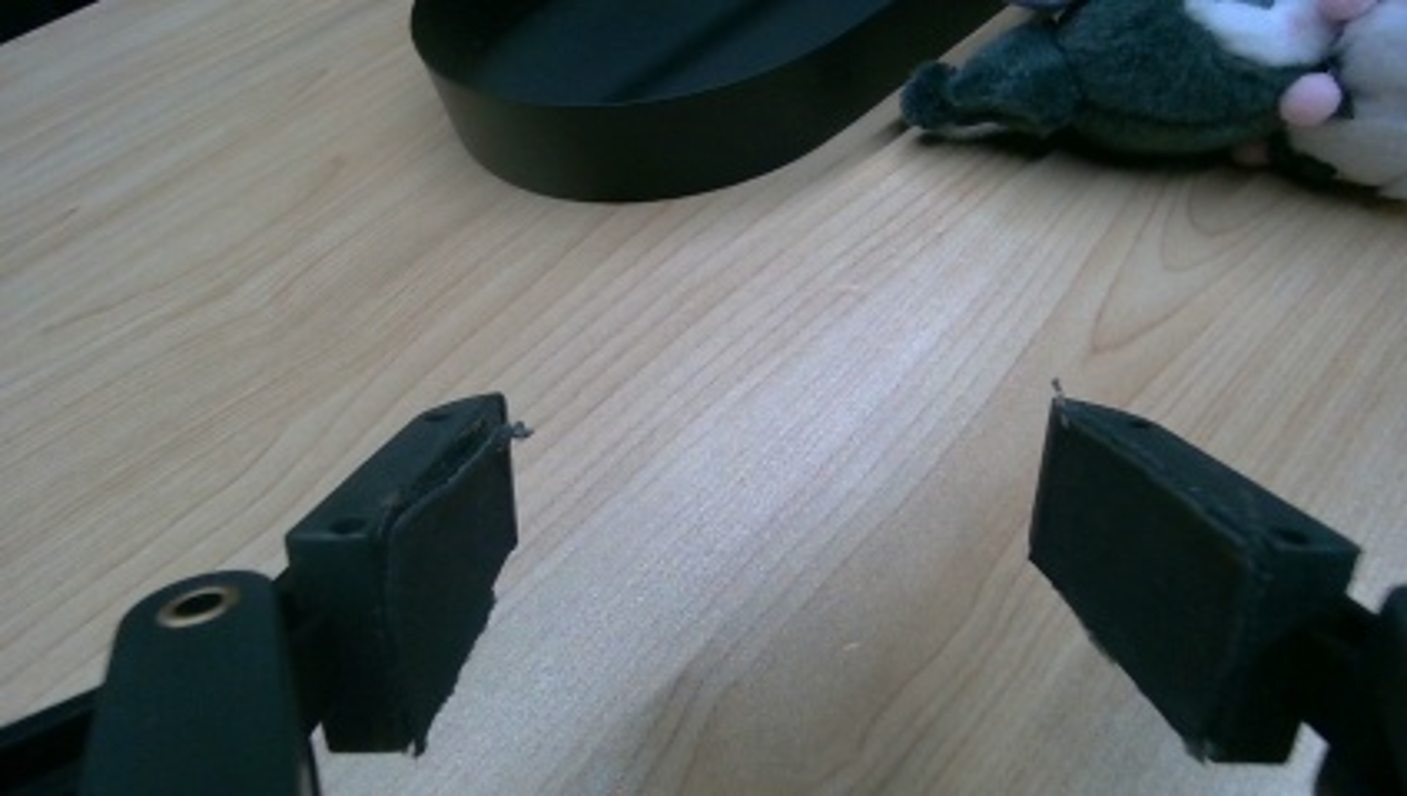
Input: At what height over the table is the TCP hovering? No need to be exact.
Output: Roughly 3 centimetres.
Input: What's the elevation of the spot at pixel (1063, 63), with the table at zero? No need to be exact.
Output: Roughly 3 centimetres.
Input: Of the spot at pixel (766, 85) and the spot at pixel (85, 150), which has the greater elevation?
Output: The spot at pixel (766, 85).
